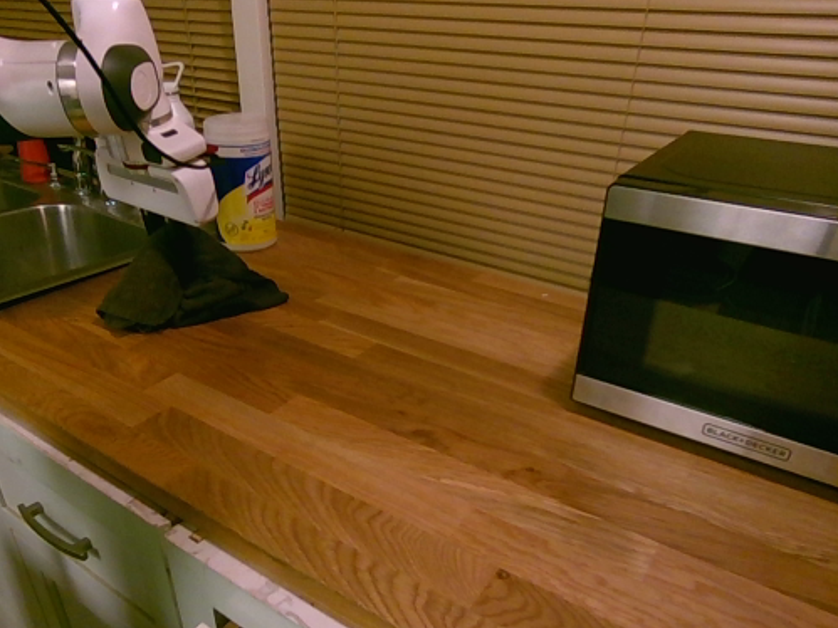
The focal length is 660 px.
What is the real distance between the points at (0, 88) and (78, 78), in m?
0.08
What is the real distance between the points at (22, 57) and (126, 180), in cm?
21.1
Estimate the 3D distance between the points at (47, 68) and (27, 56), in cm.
2.7
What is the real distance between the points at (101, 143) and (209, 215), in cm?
19.9
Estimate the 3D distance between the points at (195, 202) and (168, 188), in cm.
4.8
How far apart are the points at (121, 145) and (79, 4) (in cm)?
14.8
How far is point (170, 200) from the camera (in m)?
0.83
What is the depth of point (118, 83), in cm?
67.1
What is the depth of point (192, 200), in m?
0.80
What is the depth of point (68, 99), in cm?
67.1
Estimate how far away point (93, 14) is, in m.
0.70
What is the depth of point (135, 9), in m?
0.72
